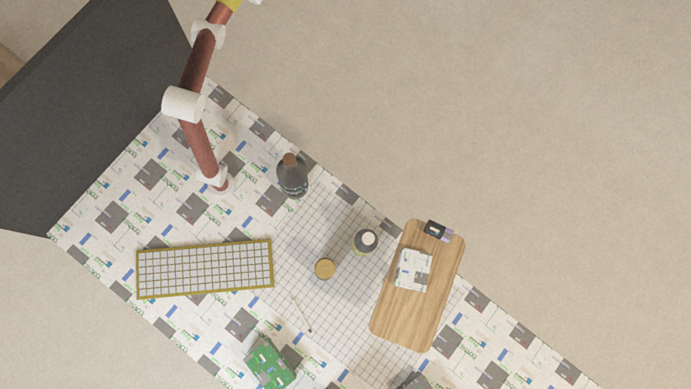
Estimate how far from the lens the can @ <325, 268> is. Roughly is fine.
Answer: 4 ft
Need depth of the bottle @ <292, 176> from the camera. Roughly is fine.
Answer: 4 ft
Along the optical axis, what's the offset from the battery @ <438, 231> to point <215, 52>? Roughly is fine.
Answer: 3 ft
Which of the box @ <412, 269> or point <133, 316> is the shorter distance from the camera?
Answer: the box @ <412, 269>
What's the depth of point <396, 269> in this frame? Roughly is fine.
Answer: 4 ft
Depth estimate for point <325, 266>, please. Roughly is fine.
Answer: 4 ft
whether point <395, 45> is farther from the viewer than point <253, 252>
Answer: yes
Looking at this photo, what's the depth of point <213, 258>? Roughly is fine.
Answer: 5 ft
